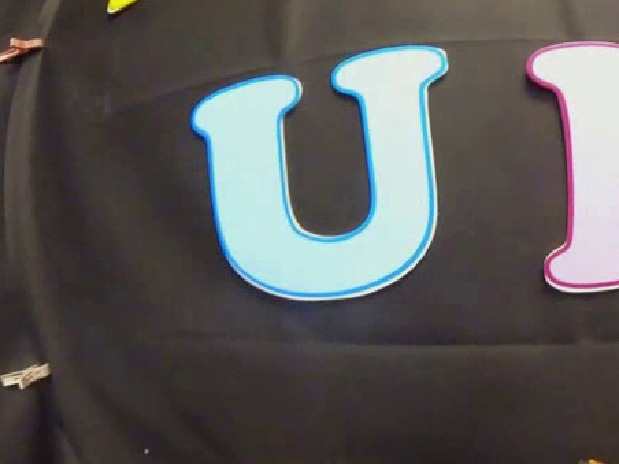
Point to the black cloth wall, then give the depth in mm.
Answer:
(456,394), 439 mm

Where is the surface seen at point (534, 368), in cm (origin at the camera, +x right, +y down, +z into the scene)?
(23.0, 16.5, 40.5)

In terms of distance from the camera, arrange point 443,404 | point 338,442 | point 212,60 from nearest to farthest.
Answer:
point 443,404 → point 338,442 → point 212,60

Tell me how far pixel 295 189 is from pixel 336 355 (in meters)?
0.219

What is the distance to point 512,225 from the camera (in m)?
0.416

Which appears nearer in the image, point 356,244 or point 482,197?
point 482,197

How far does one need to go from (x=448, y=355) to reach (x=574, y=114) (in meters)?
0.324

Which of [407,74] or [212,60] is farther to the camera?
[212,60]

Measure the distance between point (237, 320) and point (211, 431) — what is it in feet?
0.694

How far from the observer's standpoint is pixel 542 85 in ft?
1.306

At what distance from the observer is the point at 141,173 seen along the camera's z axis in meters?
0.616

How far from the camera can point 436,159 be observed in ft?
1.464

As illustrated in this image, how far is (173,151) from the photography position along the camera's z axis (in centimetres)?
59.0

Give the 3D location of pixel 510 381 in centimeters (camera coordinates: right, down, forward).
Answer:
(20.6, 18.2, 41.5)

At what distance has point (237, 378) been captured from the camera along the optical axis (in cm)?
55.5

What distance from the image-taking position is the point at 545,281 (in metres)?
0.404

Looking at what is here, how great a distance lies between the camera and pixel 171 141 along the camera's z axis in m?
0.592

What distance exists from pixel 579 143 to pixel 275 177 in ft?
1.095
